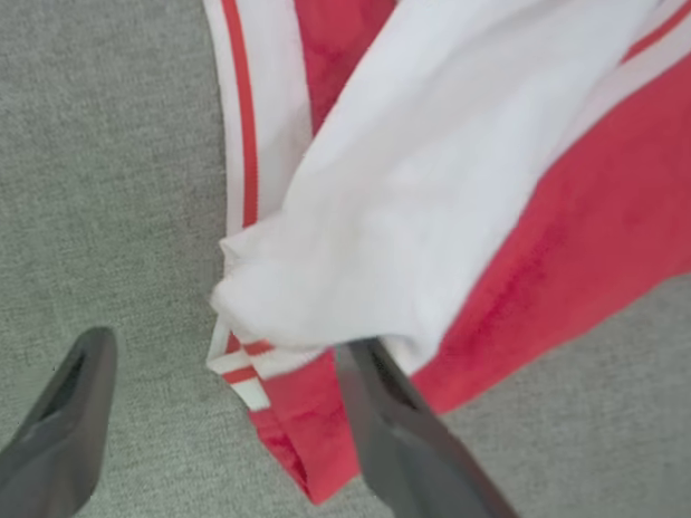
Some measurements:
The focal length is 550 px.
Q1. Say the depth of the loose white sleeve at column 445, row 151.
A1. 12 centimeters

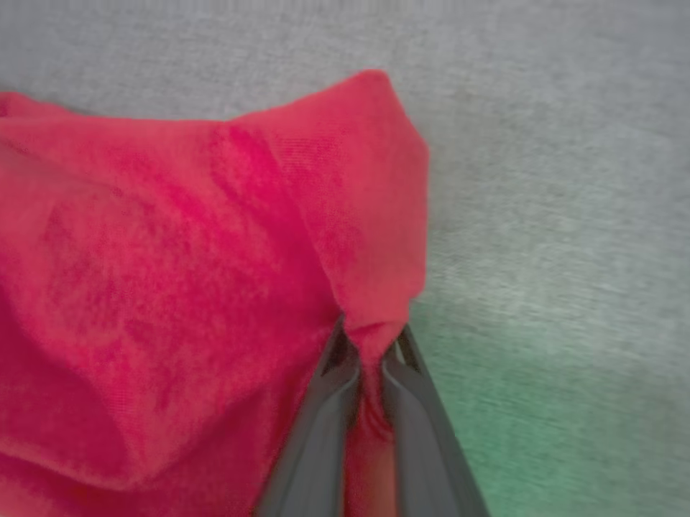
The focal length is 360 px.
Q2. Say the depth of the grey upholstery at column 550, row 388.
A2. 10 centimeters

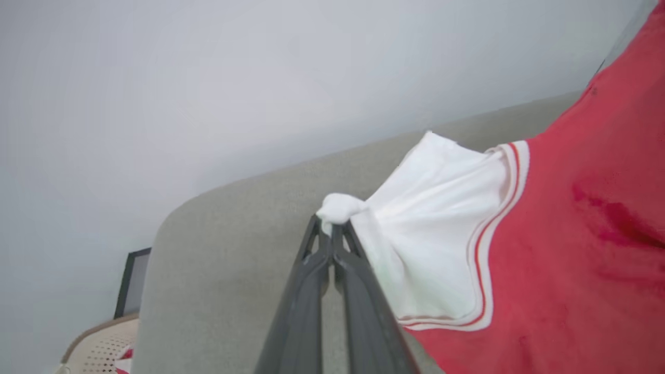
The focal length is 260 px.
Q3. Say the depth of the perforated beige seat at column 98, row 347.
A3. 45 centimeters

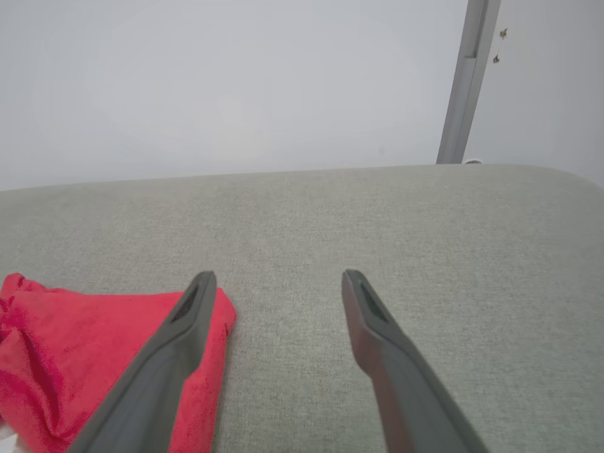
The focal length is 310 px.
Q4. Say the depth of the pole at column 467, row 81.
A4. 56 centimeters

